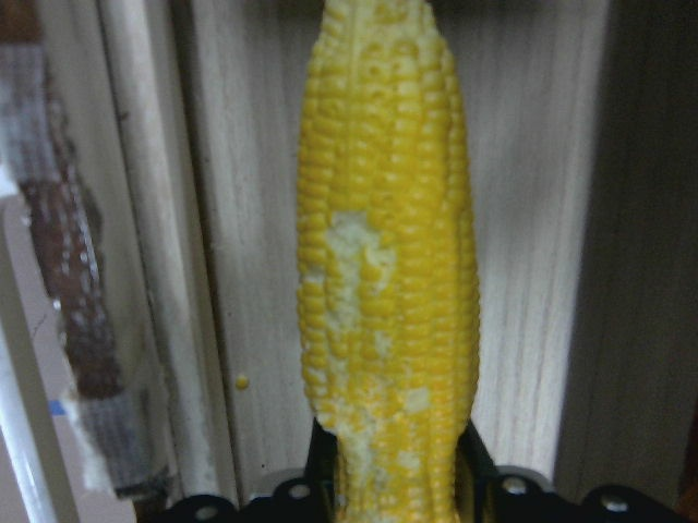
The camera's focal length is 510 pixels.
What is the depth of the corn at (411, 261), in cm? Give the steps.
Actual size ~ 4.2 cm
Opposite edges: (298, 261), (476, 261)
Size in the image = 476 - 298 = 178 px
Distance from the camera = focal length * actual size / size in the image = 510 * 4.2 / 178 = 12.0 cm
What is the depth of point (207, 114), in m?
0.15
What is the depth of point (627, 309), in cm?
19.6
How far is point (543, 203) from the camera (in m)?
0.18
